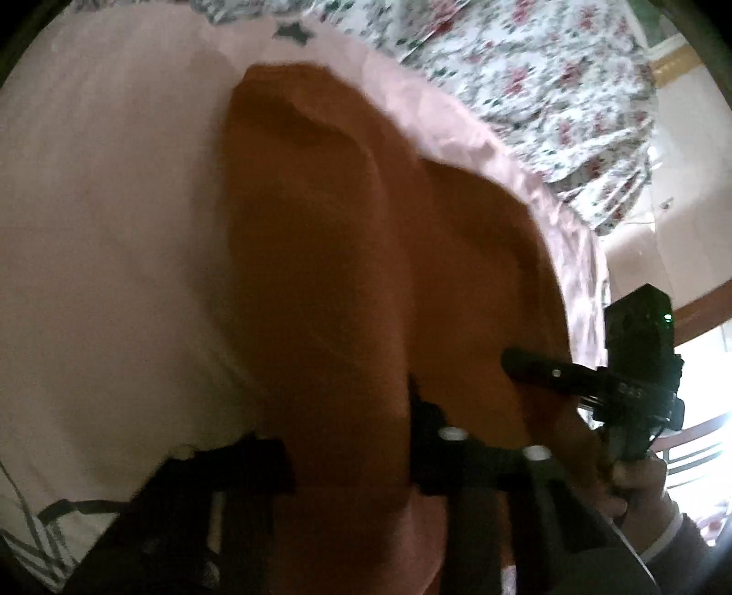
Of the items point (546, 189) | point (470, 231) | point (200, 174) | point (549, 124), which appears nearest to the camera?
point (200, 174)

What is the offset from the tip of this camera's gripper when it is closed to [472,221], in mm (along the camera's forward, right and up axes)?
(60, 81, 95)

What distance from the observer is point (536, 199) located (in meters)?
0.346

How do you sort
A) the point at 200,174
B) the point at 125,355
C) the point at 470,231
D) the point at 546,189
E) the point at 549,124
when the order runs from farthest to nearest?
the point at 546,189
the point at 549,124
the point at 470,231
the point at 200,174
the point at 125,355

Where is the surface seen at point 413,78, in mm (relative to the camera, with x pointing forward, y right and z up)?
(208, 50, 220)

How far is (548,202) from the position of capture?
37.5cm

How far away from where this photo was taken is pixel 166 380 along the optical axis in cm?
9.9

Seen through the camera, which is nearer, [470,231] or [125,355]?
[125,355]

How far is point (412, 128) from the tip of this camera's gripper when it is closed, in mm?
199

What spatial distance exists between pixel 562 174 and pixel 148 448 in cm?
59.6

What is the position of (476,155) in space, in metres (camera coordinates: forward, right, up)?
(0.233, 0.112, 0.145)

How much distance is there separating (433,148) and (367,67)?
0.361ft

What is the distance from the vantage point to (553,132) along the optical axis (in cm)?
29.0

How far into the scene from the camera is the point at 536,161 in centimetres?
34.1

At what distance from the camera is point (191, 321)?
11.2 cm

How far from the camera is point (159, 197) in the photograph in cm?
11.5

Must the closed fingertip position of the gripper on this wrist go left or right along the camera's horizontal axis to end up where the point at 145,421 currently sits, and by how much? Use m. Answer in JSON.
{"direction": "left", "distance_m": 0.095}

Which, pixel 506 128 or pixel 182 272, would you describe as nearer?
pixel 182 272

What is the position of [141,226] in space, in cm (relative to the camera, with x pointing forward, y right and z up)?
(10.8, -11.5, 4.0)

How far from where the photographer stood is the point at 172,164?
122 mm

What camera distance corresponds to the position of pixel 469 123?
0.787ft

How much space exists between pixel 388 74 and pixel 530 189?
279 millimetres

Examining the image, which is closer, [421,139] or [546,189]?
[421,139]

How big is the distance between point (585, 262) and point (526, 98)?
31.3 centimetres

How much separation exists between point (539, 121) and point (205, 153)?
409 millimetres

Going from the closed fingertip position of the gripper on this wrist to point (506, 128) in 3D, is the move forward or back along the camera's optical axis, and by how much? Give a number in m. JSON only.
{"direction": "forward", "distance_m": 0.161}

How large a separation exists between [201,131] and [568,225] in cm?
54.4
